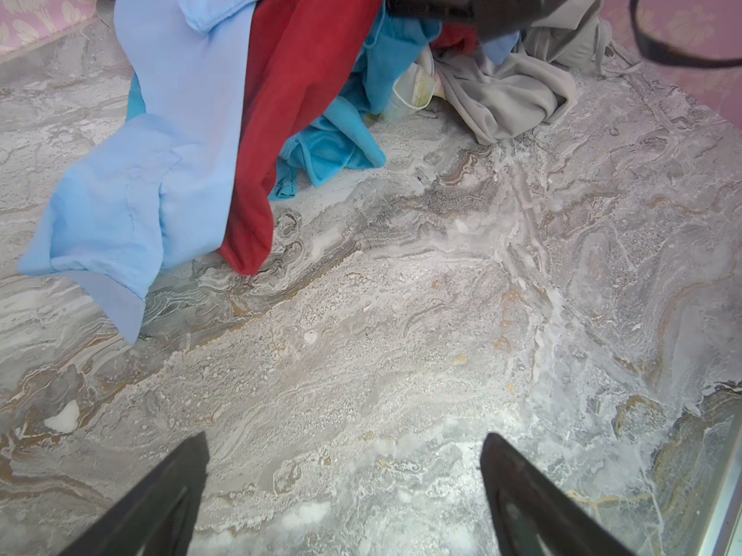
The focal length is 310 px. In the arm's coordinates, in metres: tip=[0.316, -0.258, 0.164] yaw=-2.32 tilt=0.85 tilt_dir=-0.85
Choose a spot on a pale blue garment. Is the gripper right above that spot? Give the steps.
Pale blue garment: at (138, 207)
Spot straight below the gripper: (318, 424)
Offset right in the image ≈ -0.126 m
Offset up in the image ≈ 0.129 m
Image right, in the arm's axes = (cos(yaw), sin(yaw)) = (cos(-2.32), sin(-2.32)) = (-0.681, -0.732)
Image up, in the arm's axes = (-sin(yaw), cos(yaw)) = (0.732, -0.681)
Move = offset right × image right + offset up × image up = -0.126 × (-0.681, -0.732) + 0.129 × (0.732, -0.681) = (0.180, 0.004) m
Goal = tip + move = (0.316, -0.258) + (0.180, 0.004) = (0.496, -0.254) m
Length of the move = √(0.180² + 0.004²) = 0.180 m
Lined up (within 0.02 m)? 0.180 ≥ 0.02, so no
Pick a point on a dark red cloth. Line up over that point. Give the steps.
Dark red cloth: at (308, 35)
Spot straight below the gripper: (318, 424)
Offset right in the image ≈ -0.017 m
Offset up in the image ≈ 0.214 m
Image right, in the arm's axes = (cos(yaw), sin(yaw)) = (cos(-2.32), sin(-2.32)) = (-0.681, -0.732)
Image up, in the arm's axes = (-sin(yaw), cos(yaw)) = (0.732, -0.681)
Move = offset right × image right + offset up × image up = -0.017 × (-0.681, -0.732) + 0.214 × (0.732, -0.681) = (0.168, -0.133) m
Goal = tip + move = (0.316, -0.258) + (0.168, -0.133) = (0.484, -0.391) m
Length of the move = √(0.168² + (-0.133)²) = 0.214 m
Already lined up (within 0.02 m)? 0.214 ≥ 0.02, so no
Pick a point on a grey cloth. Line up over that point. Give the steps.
Grey cloth: at (509, 97)
Spot straight below the gripper: (318, 424)
Offset right in the image ≈ 0.186 m
Offset up in the image ≈ 0.283 m
Image right, in the arm's axes = (cos(yaw), sin(yaw)) = (cos(-2.32), sin(-2.32)) = (-0.681, -0.732)
Image up, in the arm's axes = (-sin(yaw), cos(yaw)) = (0.732, -0.681)
Move = offset right × image right + offset up × image up = 0.186 × (-0.681, -0.732) + 0.283 × (0.732, -0.681) = (0.080, -0.329) m
Goal = tip + move = (0.316, -0.258) + (0.080, -0.329) = (0.396, -0.587) m
Length of the move = √(0.080² + (-0.329)²) = 0.339 m
Already lined up (within 0.02 m)? 0.339 ≥ 0.02, so no
